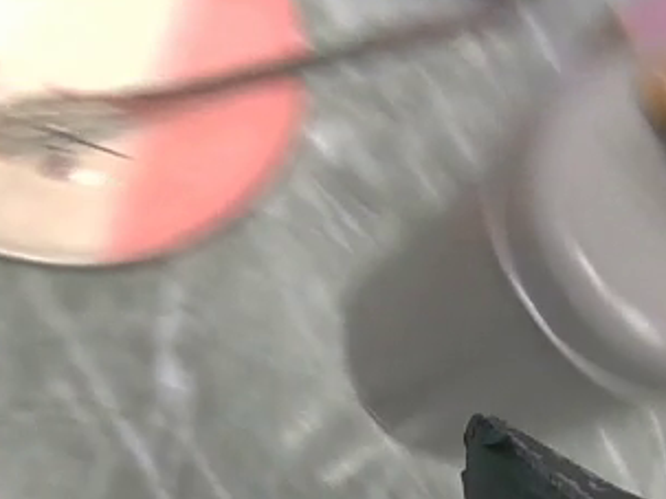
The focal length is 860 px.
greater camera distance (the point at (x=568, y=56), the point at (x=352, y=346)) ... the point at (x=568, y=56)
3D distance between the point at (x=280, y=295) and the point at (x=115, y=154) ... 0.093 meters
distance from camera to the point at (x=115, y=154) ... 0.366 meters
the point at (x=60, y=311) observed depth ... 0.341 meters
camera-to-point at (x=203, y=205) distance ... 0.368 meters
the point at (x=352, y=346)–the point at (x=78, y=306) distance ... 0.119 meters
